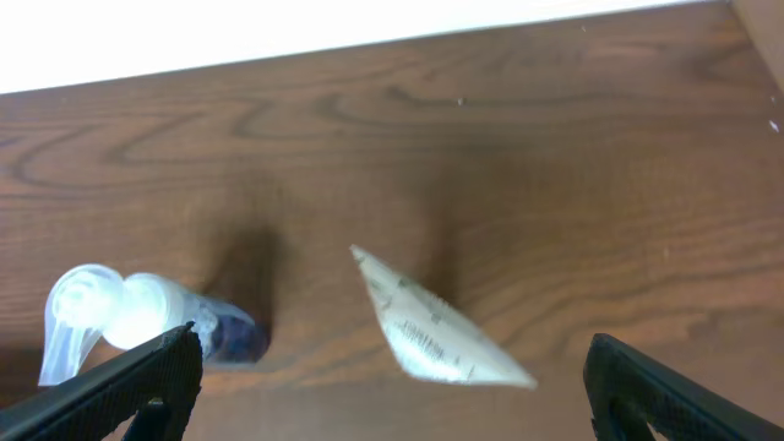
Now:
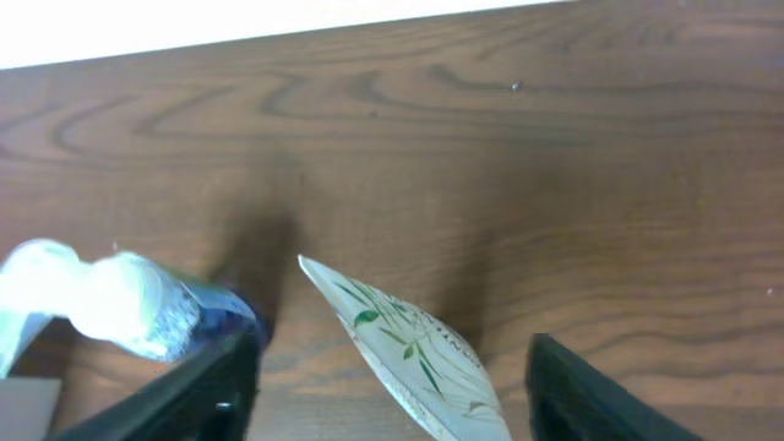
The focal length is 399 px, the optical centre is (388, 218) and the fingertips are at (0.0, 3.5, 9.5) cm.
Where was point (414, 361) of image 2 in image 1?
[443, 322]
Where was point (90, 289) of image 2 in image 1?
[128, 305]
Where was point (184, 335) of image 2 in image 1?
[207, 339]
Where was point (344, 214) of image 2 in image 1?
[323, 223]
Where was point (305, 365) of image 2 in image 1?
[304, 361]
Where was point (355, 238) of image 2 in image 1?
[336, 243]
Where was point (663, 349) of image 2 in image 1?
[595, 307]
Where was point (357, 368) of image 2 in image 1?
[352, 356]
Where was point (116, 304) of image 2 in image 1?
[148, 316]
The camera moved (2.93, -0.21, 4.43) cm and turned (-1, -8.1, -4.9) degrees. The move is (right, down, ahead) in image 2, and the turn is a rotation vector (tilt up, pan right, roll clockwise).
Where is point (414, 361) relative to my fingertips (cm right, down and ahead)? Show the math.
Match in image 1: (443, 322)
Lens distortion: small
Corrected for the turn = (443, 322) rotated by (1, 8.1, 4.9) degrees = (492, 324)
Shift in x = 492 - 414 = 78 px
Pixels from centre = 492 - 388 = 104 px
Depth = (focal length * move right - pixels from centre * move ahead) / shift = (399 * 2.93 - 104 * 4.43) / 78 = (1169.07 - 460.72) / 78 = 708.35 / 78 = 9.1 cm
Right of the camera = (x - centre x) * depth / focal length = (414 - 388) * 9.1 / 399 = 0.6 cm
Down from the camera = (y - centre y) * depth / focal length = (361 - 218) * 9.1 / 399 = 3.3 cm
Offset = (right, down, depth) - fingertips = (0.6, 3.3, 9.1) - (0.0, 3.5, 9.5) = (0.6, -0.2, -0.4) cm
Is that point where the fingertips would close? yes
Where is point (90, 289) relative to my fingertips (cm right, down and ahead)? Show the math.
Match in image 1: (128, 305)
Lens distortion: small
Corrected for the turn = (128, 305) rotated by (1, 8.1, 4.9) degrees = (197, 273)
Shift in x = 197 - 90 = 107 px
Pixels from centre = 197 - 388 = -191 px
Depth = (focal length * move right - pixels from centre * move ahead) / shift = (399 * 2.93 - (-191) * 4.43) / 107 = (1169.07 - (-846.13)) / 107 = 2015.2 / 107 = 18.8 cm
Right of the camera ≈ -14.2 cm
Down from the camera ≈ 3.4 cm
Offset = (right, down, depth) - fingertips = (-14.2, 3.4, 18.8) - (0.0, 3.5, 9.5) = (-14.2, -0.1, 9.3) cm
Is that point where the fingertips would close? no
